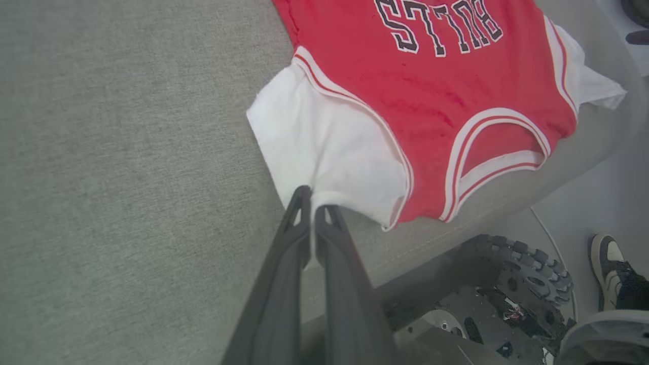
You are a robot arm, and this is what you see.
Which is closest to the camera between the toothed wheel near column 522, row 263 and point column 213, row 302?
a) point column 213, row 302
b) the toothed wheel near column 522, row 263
a
